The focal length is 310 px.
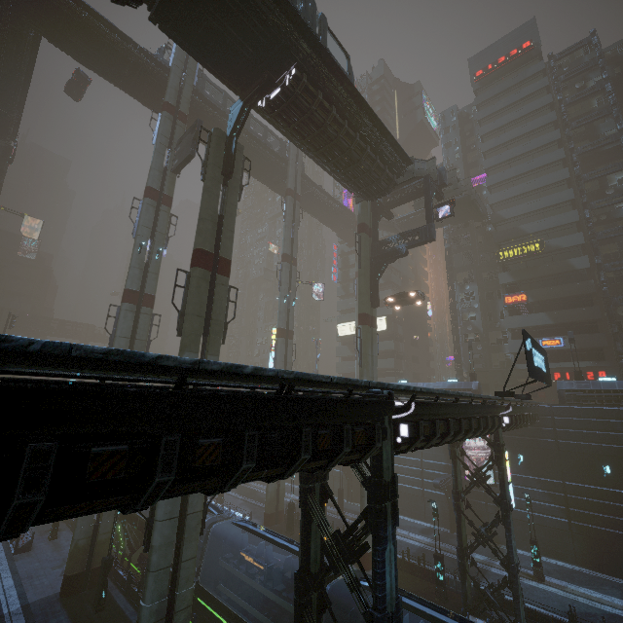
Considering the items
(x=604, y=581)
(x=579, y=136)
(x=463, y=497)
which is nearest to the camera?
(x=463, y=497)

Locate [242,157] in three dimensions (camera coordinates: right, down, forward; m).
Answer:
(-4.36, -9.81, 19.80)

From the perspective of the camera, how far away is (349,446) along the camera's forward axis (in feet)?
22.7

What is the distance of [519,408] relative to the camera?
20.8 m

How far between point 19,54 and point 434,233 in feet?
134

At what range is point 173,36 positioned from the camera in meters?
15.8

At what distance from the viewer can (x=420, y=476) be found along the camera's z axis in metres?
33.2

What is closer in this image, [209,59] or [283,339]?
[209,59]

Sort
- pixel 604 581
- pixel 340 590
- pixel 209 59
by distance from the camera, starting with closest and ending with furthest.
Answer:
pixel 340 590 < pixel 209 59 < pixel 604 581

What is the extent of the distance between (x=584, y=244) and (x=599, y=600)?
111 ft

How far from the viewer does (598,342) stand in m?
33.3

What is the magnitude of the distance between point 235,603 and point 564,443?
89.9 feet

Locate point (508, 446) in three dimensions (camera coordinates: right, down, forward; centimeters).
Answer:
(1823, 1247, 2881)

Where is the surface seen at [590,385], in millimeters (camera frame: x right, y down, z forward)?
(23642, 6313, 26406)

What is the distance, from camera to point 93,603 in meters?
17.5

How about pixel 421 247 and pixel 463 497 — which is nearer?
pixel 463 497

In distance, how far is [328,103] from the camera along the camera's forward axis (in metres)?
19.0

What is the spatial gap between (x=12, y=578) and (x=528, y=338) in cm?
3358

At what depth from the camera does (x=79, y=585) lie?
18672 millimetres

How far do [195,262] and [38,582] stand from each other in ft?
75.1

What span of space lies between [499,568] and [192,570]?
75.8 feet

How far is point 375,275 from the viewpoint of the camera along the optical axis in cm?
2867

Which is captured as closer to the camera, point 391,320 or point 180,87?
point 180,87
